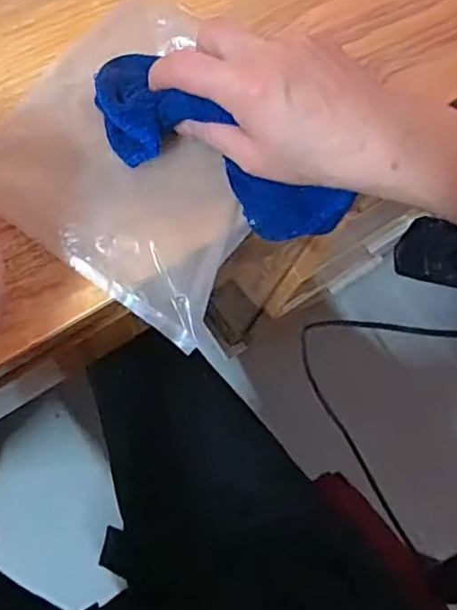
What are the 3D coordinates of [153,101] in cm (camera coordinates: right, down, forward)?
(-3.8, -10.5, 29.5)

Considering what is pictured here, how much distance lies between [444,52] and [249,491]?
0.359m

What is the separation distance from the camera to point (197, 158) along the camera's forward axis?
0.318 metres

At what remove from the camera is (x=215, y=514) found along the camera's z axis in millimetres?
507

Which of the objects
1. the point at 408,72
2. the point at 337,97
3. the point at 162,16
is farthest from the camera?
the point at 408,72

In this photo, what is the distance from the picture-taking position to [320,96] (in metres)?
0.271

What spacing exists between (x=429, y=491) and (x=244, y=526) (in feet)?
2.149

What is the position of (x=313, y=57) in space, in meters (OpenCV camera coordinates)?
(0.041, -0.118, 0.277)

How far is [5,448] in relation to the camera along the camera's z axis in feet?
3.155

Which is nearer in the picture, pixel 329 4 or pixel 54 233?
pixel 54 233

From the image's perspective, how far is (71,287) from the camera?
297 millimetres

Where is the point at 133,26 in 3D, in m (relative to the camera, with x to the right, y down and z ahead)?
(-0.055, -0.165, 0.329)

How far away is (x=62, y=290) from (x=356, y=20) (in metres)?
0.255

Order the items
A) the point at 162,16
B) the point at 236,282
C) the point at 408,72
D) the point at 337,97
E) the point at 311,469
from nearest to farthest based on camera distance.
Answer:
1. the point at 337,97
2. the point at 162,16
3. the point at 408,72
4. the point at 236,282
5. the point at 311,469

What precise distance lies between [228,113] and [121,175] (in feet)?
0.216

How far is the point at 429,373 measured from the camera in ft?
3.629

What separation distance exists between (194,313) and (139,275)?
3.2cm

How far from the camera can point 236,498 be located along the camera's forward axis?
0.515m

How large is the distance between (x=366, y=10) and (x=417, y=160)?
6.49 inches

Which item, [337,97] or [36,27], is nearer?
[337,97]

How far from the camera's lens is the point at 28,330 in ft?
0.930

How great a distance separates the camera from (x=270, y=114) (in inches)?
10.58

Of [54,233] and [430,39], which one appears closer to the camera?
[54,233]
